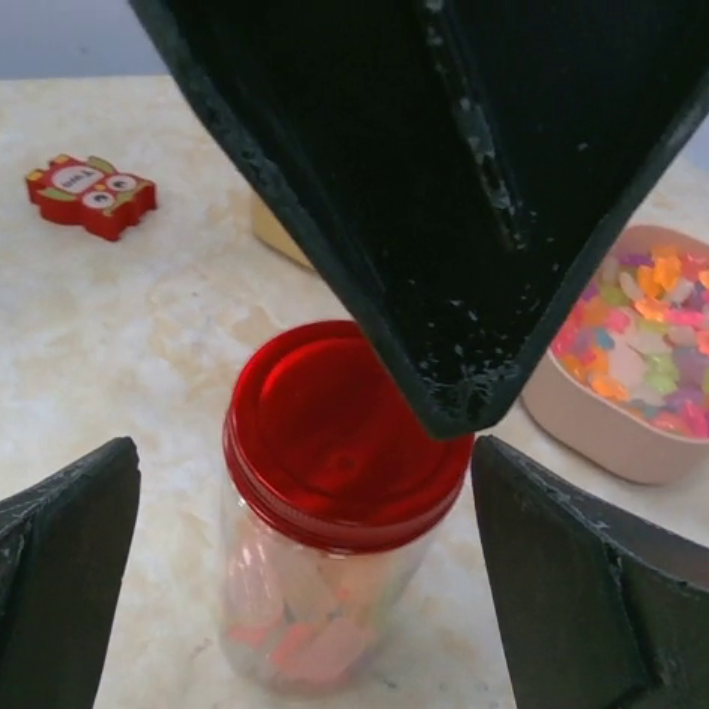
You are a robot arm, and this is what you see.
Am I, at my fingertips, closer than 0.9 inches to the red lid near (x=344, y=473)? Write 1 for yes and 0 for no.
1
